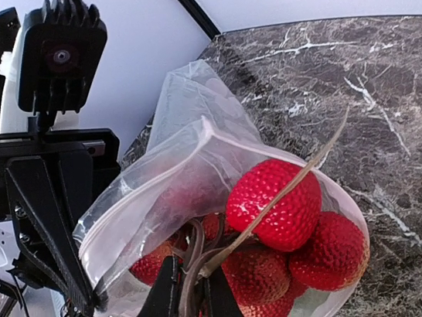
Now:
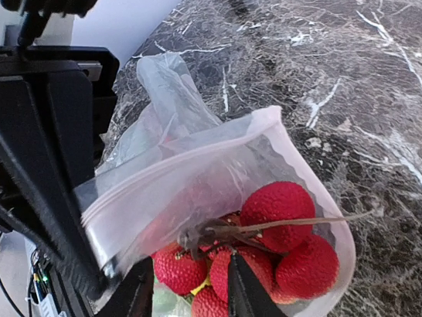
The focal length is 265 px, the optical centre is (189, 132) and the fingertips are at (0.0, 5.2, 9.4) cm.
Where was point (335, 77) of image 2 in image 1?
[326, 144]
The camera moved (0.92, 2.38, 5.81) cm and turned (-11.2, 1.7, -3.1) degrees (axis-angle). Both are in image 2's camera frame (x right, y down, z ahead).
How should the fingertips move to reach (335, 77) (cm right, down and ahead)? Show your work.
Match in image 1: (326, 144)
Lens distortion: too large to triangulate
Depth by eye ≈ 26.0 cm
Right of the camera ≈ 16.1 cm
Down from the camera ≈ -6.0 cm
From the fingertips = (right, down, depth) - fingertips = (16.1, -6.0, 26.0) - (0.0, 5.2, 9.4) = (16.1, -11.2, 16.6) cm
Between the fingers? no
